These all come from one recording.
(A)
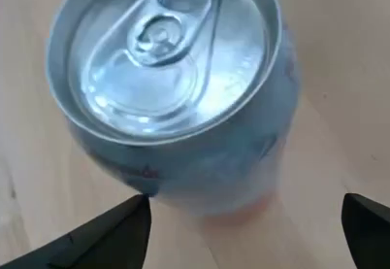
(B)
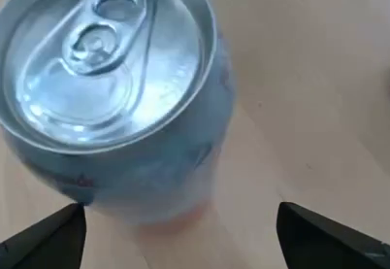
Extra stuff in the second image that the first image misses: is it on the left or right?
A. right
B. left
A.
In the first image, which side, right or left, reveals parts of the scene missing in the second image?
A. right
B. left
B.
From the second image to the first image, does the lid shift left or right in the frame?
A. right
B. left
A.
